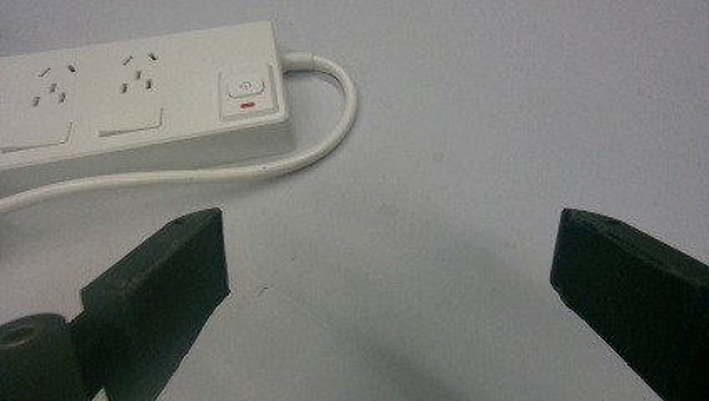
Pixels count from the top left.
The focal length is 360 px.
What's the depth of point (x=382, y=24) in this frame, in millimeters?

Estimated at 261 mm.

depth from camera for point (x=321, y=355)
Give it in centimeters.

It's roughly 14.6 cm from the lens.

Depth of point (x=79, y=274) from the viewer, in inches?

Looks like 6.5 in.

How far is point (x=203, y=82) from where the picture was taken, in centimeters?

Roughly 19.3 cm from the viewpoint.

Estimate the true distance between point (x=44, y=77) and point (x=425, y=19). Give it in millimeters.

Looks like 240 mm.

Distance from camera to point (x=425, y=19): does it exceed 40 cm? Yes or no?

No.

